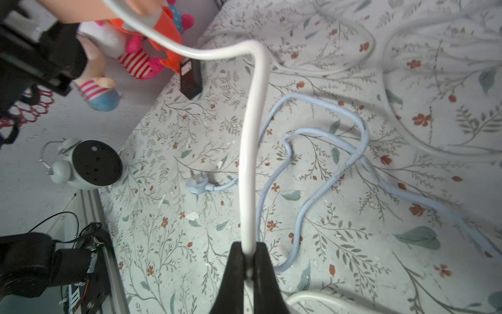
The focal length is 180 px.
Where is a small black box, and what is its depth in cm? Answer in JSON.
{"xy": [190, 84], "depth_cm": 43.9}
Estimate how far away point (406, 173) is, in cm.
19.7
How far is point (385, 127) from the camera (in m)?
0.225
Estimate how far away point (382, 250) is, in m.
0.183
